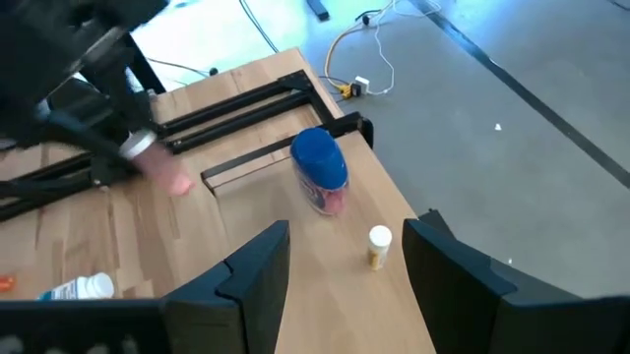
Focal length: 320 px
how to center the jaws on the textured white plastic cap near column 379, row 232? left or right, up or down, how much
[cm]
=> 4 to the right, 8 down
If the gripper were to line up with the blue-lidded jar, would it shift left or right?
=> left
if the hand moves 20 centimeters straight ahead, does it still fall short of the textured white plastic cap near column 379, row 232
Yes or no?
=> no
